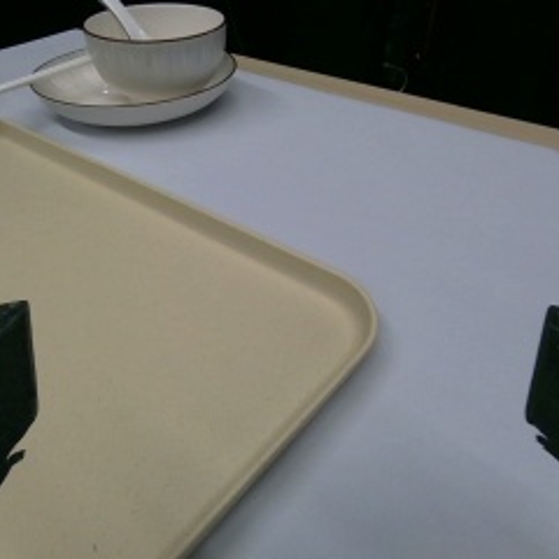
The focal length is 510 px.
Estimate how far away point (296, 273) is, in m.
0.256
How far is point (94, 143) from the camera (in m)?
0.396
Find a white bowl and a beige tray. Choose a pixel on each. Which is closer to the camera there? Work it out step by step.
White bowl: pixel (166, 64), depth ≈ 38.3 cm
Beige tray: pixel (203, 331), depth ≈ 23.5 cm
Comparison: 23.5 < 38.3
Closer to the camera: beige tray
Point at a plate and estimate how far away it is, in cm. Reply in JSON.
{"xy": [133, 108], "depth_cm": 38.6}
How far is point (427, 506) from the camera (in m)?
0.174
